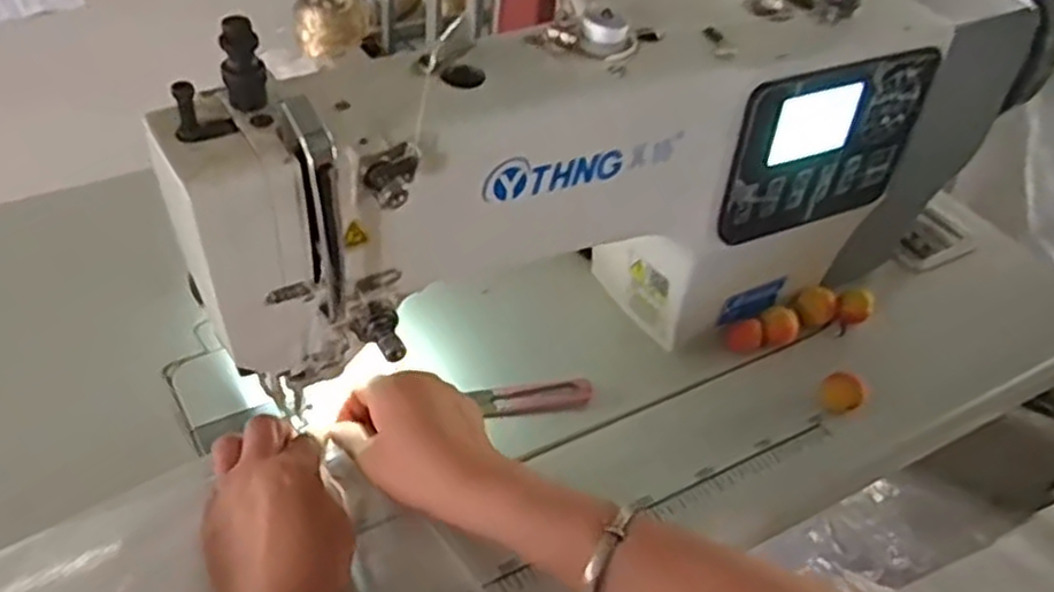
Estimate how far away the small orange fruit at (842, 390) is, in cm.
57.9
